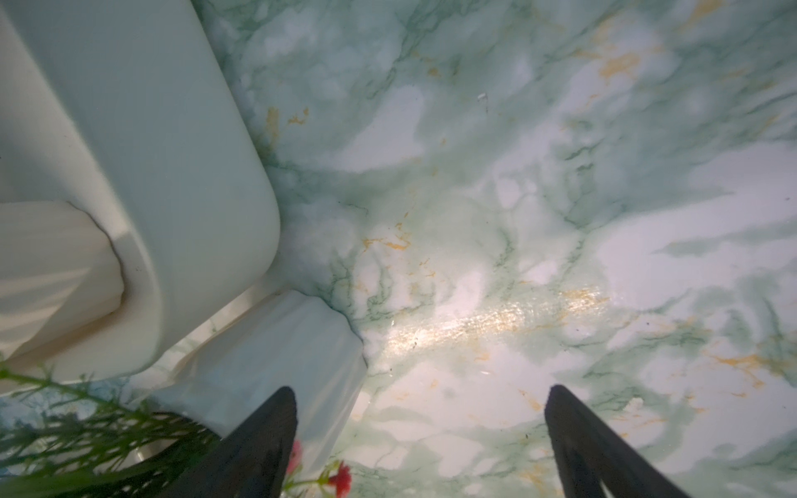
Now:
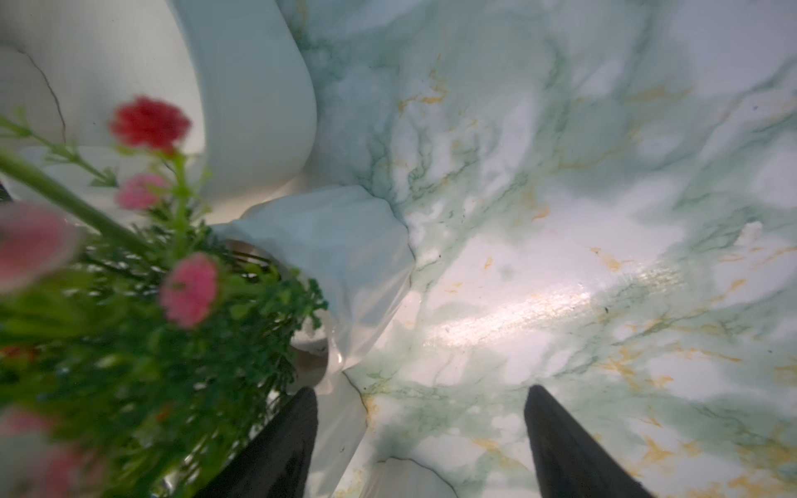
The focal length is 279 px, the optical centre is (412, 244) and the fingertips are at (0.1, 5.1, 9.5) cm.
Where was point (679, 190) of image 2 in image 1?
[589, 365]
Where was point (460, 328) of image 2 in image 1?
[404, 427]
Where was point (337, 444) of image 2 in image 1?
out of view
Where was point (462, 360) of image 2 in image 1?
[403, 452]
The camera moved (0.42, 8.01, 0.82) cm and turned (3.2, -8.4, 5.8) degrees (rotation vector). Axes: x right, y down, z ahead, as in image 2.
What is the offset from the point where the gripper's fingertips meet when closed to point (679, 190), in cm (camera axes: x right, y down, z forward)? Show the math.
In image 1: (589, 365)
Lens distortion: small
With the camera's turn undone = (589, 365) rotated by (-3.2, 8.4, -5.8) degrees = (673, 376)
Shift in y = 376 - 190 = 186 px
Pixels from centre = 376 - 244 = 132 px
Depth = (focal length * move down - pixels from centre * move ahead) / shift = (279 * 8.01 - 132 * 0.82) / 186 = (2234.79 - 108.24) / 186 = 2126.55 / 186 = 11.4 cm
Right of the camera ~ 10.9 cm
Down from the camera ~ -2.0 cm
Offset = (right, down, depth) - fingertips = (10.9, -2.0, 11.4) - (0.1, 5.1, 9.5) = (10.8, -7.1, 1.9) cm
Would closing now pinch that exact spot? no
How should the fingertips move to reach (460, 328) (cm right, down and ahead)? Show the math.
In image 1: (404, 427)
Lens distortion: small
With the camera's turn undone = (404, 427) rotated by (-3.2, 8.4, -5.8) degrees = (466, 450)
Shift in y = 450 - 328 = 122 px
Pixels from centre = 450 - 244 = 206 px
Depth = (focal length * move down - pixels from centre * move ahead) / shift = (279 * 8.01 - 206 * 0.82) / 122 = (2234.79 - 168.92) / 122 = 2065.87 / 122 = 16.9 cm
Right of the camera ~ 2.9 cm
Down from the camera ~ 4.7 cm
Offset = (right, down, depth) - fingertips = (2.9, 4.7, 16.9) - (0.1, 5.1, 9.5) = (2.8, -0.4, 7.4) cm
Would closing now pinch that exact spot? no
